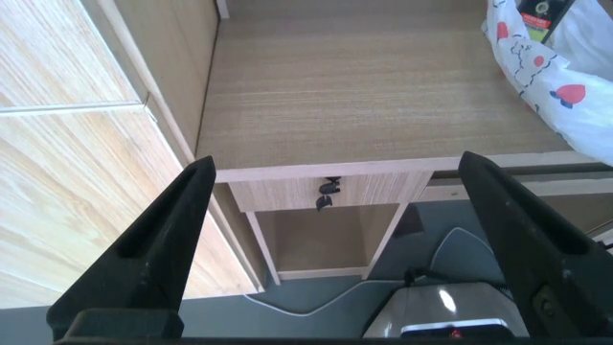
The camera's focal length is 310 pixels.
The 3D distance between point (500, 196) and point (60, 116) comes to 0.357 m.
From the lens, point (60, 116) is about 0.292 m away.
Looking through the camera, point (77, 298) is about 0.071 m away.
From the lens, point (303, 67) is about 0.483 m away.
